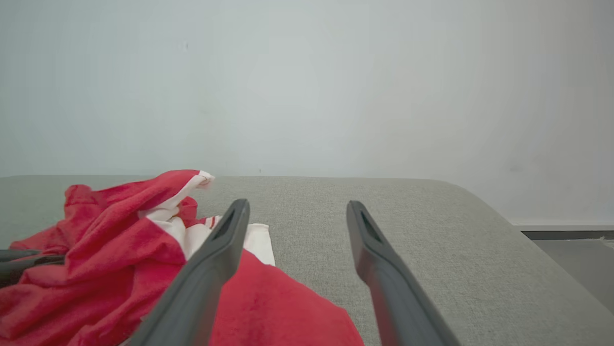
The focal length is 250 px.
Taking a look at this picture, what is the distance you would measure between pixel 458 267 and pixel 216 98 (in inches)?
24.81

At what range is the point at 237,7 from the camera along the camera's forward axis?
56.2 centimetres

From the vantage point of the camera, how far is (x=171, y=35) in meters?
0.586

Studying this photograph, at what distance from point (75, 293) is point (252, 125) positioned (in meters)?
0.578

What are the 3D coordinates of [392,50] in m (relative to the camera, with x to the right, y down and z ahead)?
(0.206, -0.295, 0.601)

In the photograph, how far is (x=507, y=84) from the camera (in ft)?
2.096

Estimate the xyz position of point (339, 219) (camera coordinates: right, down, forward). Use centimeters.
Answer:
(4.2, 6.2, 33.4)

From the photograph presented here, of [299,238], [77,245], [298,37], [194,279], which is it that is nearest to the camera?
[194,279]

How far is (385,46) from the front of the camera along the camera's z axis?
59.8cm

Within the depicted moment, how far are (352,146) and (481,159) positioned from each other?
38.7cm

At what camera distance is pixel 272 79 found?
2.068 feet

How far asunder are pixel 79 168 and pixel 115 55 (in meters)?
0.396

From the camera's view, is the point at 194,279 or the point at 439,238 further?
the point at 439,238

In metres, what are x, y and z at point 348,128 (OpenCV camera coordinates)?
(0.111, -0.120, 0.688)

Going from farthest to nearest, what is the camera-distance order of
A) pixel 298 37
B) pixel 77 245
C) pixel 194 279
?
pixel 298 37
pixel 77 245
pixel 194 279

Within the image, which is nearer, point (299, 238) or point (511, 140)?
point (299, 238)

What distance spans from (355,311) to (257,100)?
0.564m

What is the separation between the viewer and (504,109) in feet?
2.189

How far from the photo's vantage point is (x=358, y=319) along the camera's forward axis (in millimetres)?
211

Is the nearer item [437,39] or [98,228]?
[98,228]

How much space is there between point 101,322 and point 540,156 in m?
1.016

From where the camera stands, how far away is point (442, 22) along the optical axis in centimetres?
57.6

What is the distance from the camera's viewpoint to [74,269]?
0.461ft
